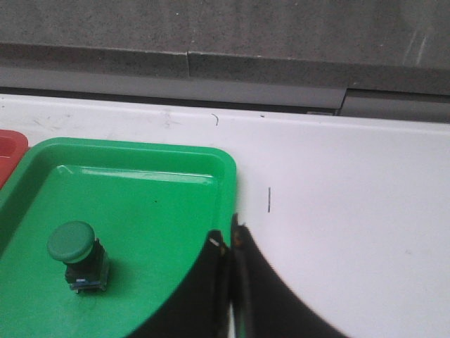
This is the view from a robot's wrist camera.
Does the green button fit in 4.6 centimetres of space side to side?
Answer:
yes
